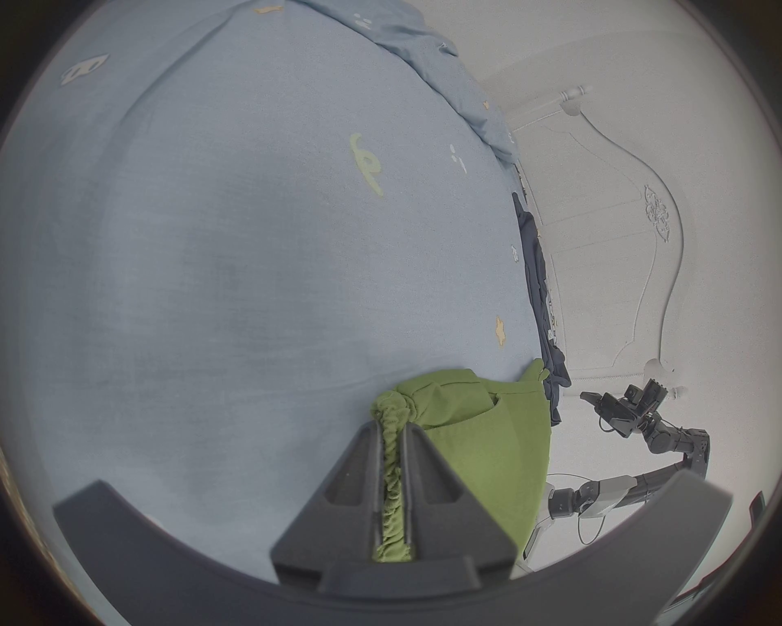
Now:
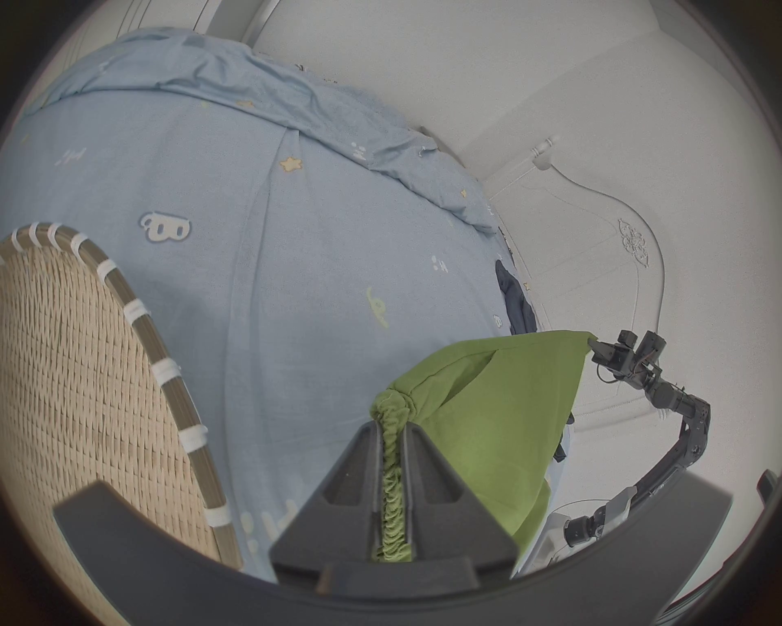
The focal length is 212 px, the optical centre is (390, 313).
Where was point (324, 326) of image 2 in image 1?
[258, 157]
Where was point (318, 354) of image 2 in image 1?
[231, 198]
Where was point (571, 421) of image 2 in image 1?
[567, 384]
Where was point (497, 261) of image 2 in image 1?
[514, 193]
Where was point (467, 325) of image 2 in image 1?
[486, 242]
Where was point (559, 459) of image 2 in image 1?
[551, 422]
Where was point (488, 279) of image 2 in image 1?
[505, 206]
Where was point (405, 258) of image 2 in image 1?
[413, 129]
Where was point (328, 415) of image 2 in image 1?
[232, 329]
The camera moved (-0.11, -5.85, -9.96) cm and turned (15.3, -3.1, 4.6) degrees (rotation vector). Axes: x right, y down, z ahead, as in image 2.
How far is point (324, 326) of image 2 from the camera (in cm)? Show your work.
In image 1: (258, 157)
Lens distortion: too large to triangulate
Depth by eye ≈ 19.5 cm
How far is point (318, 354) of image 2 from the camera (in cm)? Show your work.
In image 1: (231, 198)
Lens distortion: too large to triangulate
Depth by eye ≈ 18.1 cm
